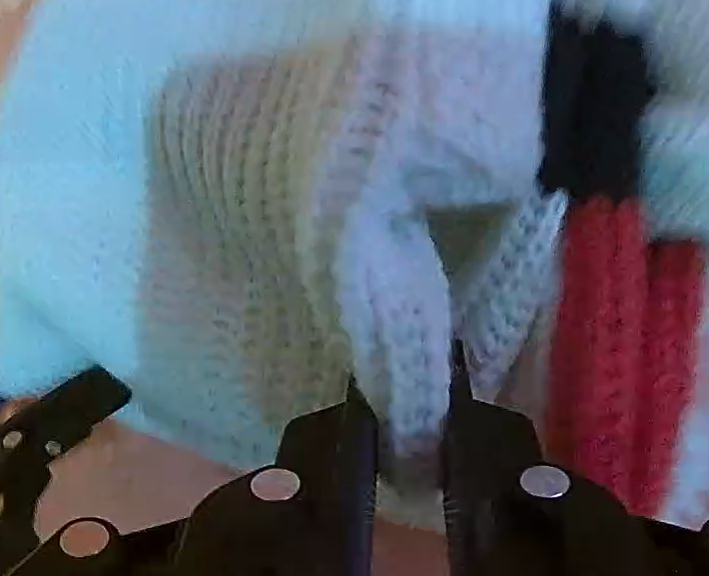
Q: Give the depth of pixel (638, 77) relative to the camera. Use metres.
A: around 0.119 metres
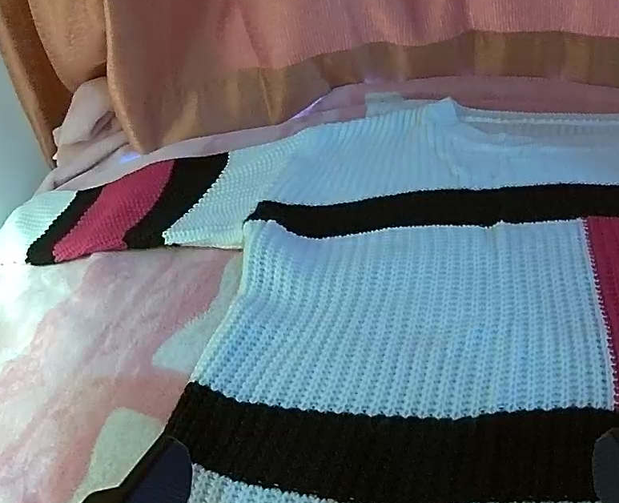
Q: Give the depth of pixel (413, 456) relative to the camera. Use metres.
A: around 0.187 metres
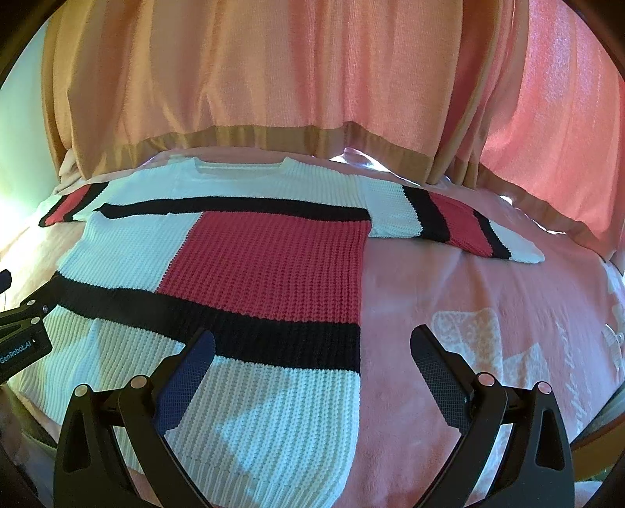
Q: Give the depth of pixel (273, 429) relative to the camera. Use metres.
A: around 0.137 metres
